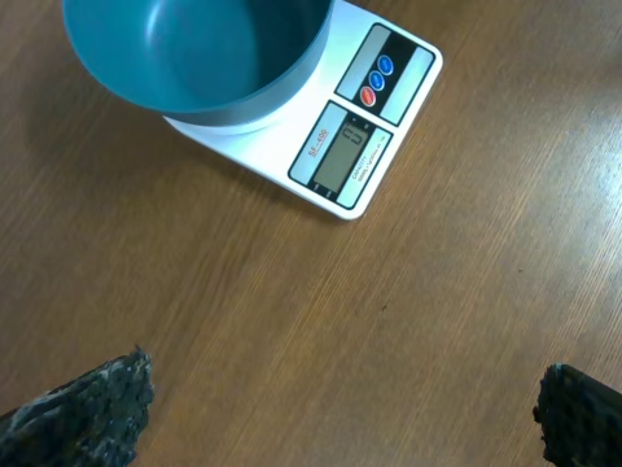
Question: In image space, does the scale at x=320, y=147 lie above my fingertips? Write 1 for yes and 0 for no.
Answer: 1

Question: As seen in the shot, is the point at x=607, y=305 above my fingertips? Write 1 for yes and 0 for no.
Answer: 1

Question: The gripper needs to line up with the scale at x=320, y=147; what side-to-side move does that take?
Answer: left: 2.3 centimeters

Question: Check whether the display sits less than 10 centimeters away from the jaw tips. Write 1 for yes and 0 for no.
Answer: 0

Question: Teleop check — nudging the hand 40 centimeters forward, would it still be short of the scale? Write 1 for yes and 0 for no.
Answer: 0

